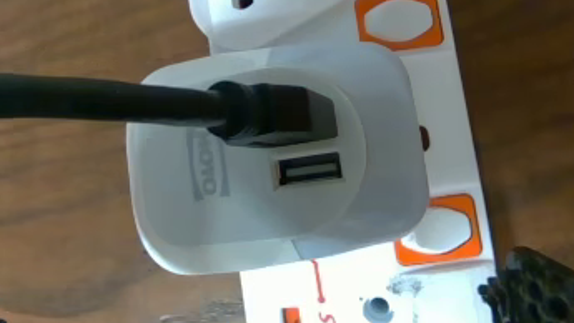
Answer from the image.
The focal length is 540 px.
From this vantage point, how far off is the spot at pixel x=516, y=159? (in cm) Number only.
15.9

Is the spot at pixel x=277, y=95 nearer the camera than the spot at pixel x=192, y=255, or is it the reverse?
spot at pixel x=277, y=95

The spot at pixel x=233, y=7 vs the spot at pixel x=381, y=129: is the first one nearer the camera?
no

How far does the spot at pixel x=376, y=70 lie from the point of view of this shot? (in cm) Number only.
11.4

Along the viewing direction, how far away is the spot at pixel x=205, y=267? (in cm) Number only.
12.2

